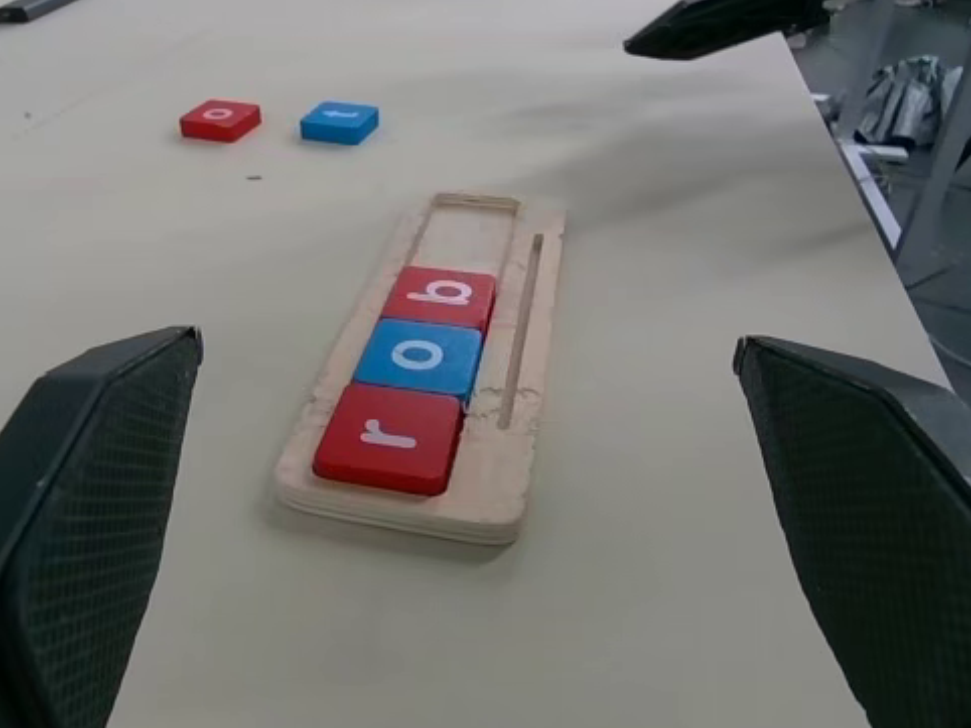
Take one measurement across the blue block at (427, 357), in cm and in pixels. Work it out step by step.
Physical size ≈ 3.3 cm
Edges: (368, 347), (477, 366)
Size in pixels = sqrt((477 - 368)^2 + (366 - 347)^2) = 111 px
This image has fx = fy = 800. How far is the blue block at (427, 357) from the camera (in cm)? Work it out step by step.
Depth = focal length * physical size / size in pixels = 800 * 3.3 / 111 = 23.8 cm
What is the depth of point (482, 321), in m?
0.249
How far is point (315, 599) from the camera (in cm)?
18.6
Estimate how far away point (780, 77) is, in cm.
49.3
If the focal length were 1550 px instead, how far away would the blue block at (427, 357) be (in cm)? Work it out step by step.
Depth = focal length * physical size / size in pixels = 1550 * 3.3 / 111 = 46.1 cm
